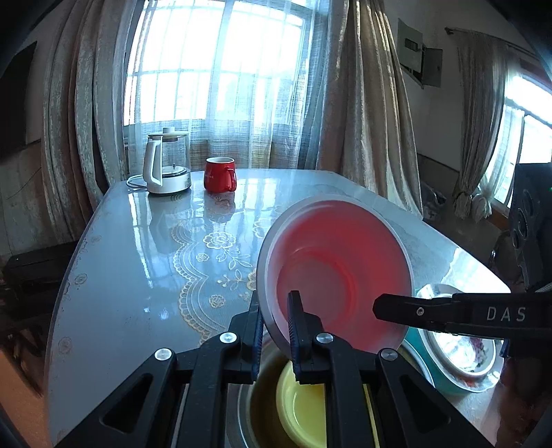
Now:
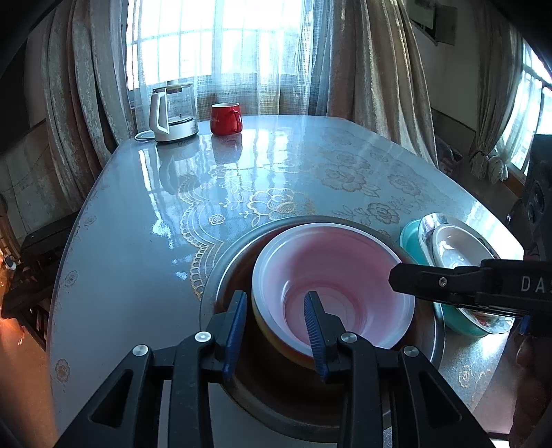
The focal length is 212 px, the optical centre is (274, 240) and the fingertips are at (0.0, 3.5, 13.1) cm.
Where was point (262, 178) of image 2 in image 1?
[249, 241]
